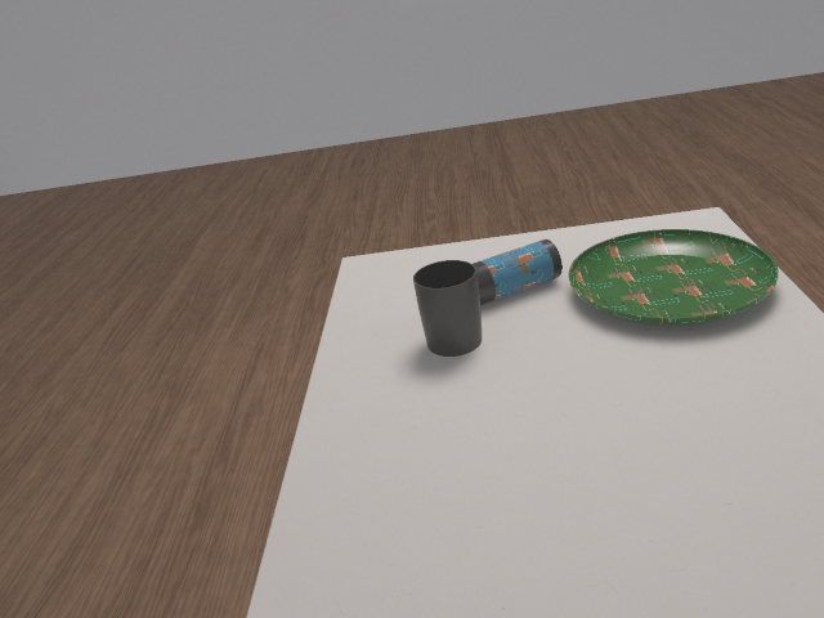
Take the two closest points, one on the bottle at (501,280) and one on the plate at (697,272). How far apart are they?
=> roughly 0.01 m
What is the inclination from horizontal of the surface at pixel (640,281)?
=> roughly 0 deg
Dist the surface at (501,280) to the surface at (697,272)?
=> roughly 0.29 m
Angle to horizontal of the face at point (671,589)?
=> roughly 0 deg
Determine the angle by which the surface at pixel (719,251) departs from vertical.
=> roughly 65 deg
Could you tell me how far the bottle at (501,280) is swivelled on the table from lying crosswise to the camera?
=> roughly 23 deg
